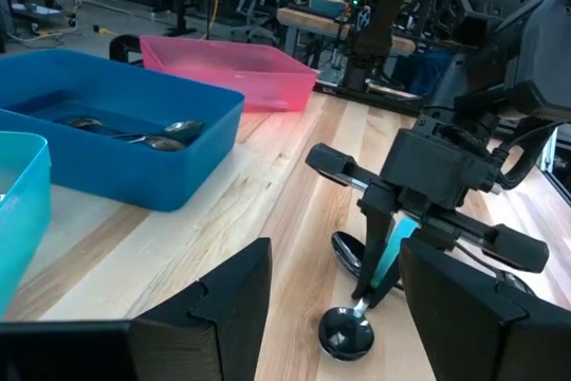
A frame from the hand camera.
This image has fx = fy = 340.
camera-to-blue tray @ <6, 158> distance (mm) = 251
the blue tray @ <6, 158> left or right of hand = left
